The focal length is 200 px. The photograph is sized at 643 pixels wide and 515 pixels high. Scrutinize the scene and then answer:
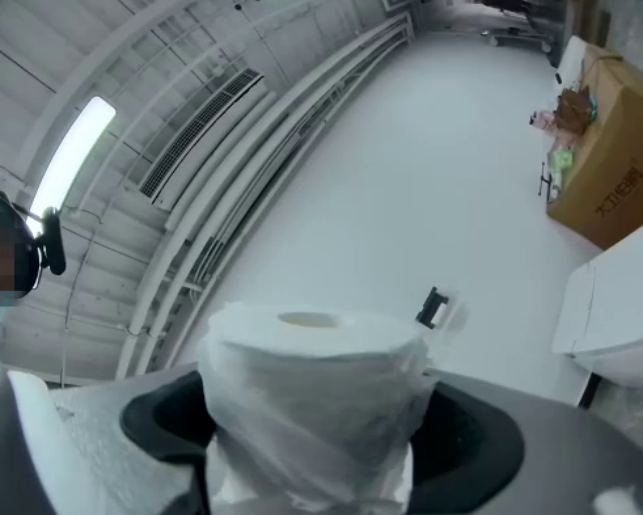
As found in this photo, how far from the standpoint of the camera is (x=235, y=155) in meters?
1.41

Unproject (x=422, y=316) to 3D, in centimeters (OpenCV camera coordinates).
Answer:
(49.7, 28.4, 89.1)

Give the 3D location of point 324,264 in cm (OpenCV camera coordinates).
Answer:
(1.8, 4.5, 134.7)

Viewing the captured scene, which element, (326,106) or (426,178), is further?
(326,106)

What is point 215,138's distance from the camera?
133.8 centimetres

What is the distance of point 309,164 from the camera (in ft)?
6.02

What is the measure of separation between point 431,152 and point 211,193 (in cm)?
172.6

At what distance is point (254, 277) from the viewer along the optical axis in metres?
1.57

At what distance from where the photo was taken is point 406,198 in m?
1.28

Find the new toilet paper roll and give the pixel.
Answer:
[308, 366]

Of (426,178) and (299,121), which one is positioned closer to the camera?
(426,178)

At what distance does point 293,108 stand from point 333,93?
0.68 metres

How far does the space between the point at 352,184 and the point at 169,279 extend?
1.72 m

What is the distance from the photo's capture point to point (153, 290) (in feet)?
4.20

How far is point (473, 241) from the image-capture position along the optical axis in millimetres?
996

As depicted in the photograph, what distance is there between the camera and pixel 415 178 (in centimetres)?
130.6

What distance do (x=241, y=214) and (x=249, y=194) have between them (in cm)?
19.8

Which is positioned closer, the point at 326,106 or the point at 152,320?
the point at 152,320
